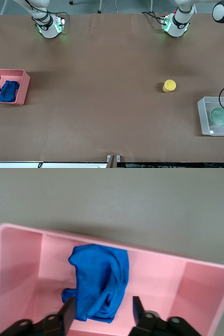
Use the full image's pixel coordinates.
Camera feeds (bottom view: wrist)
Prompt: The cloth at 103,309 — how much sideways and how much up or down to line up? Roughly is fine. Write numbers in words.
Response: Six millimetres to the left, sixty-one millimetres down

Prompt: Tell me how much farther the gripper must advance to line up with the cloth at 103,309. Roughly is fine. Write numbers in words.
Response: Eighty-eight millimetres

